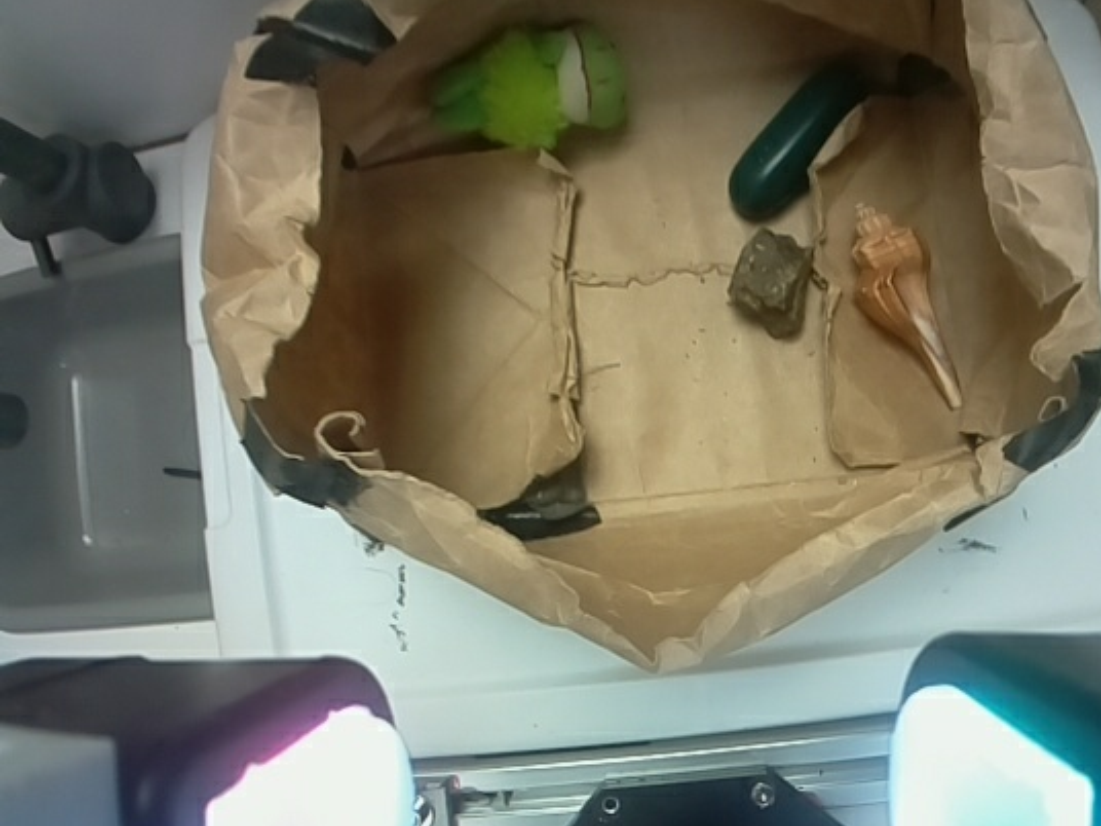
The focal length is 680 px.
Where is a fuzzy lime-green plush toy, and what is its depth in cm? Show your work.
Position in the image: (537, 83)
Opposite edges: (433, 98), (623, 80)
Span in the image = √((623 − 433)² + (98 − 80)²) = 191 px
True span ≈ 7.2 cm
Depth = focal length × true span / span in the image = 680 × 7.2 / 191 = 25.6 cm
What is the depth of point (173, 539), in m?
0.311
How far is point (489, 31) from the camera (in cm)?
24.1
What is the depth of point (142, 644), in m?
0.306
